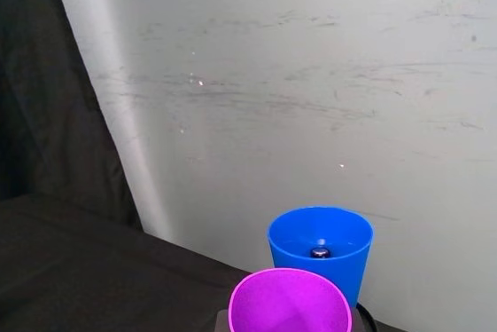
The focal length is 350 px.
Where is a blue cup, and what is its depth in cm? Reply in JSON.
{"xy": [305, 233], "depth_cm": 24.6}
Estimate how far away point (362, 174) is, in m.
0.642
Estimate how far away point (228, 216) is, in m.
0.909
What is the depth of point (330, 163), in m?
0.669
